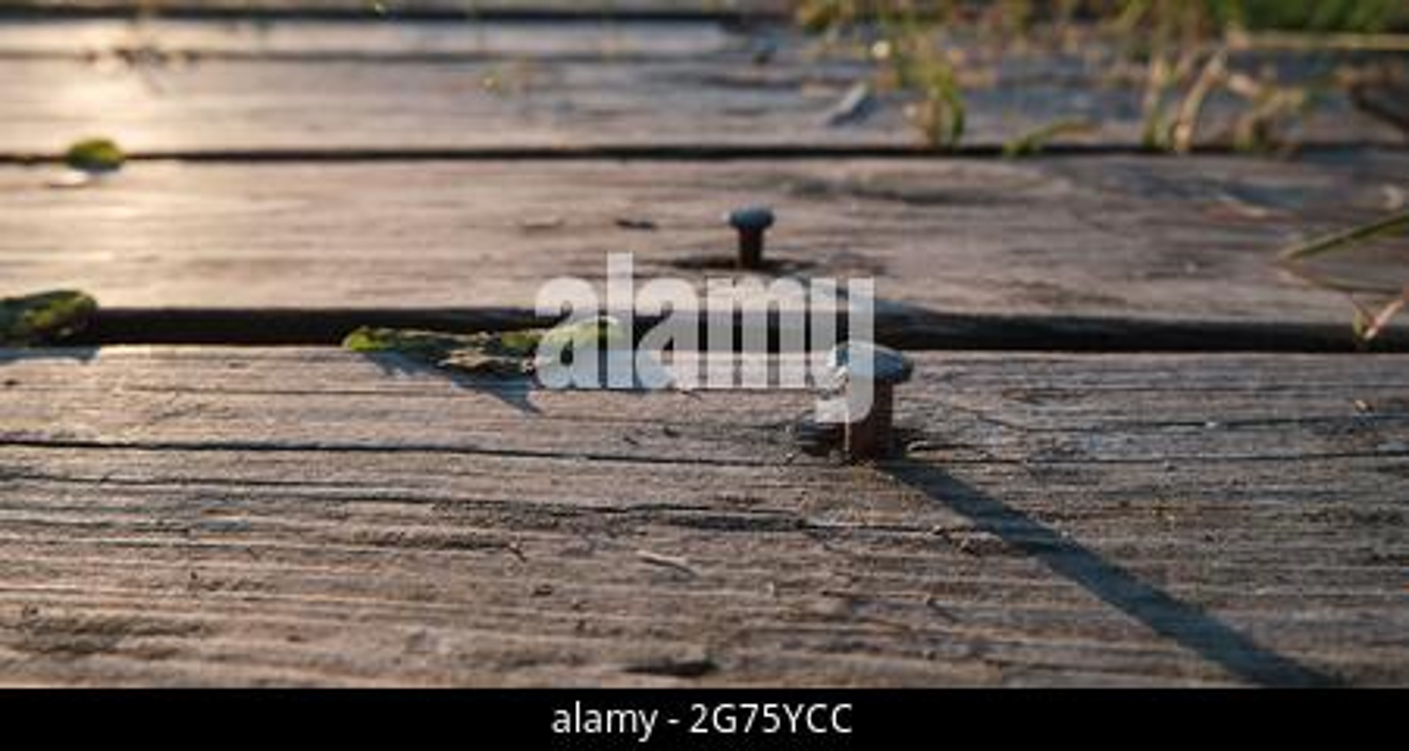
Depth estimate for the protruding nail seen at 881,398, please. -> About 33.4 cm.
What's the end-to-end length of the protruding nail seen at 881,398? -> About 1.8 cm, I think.
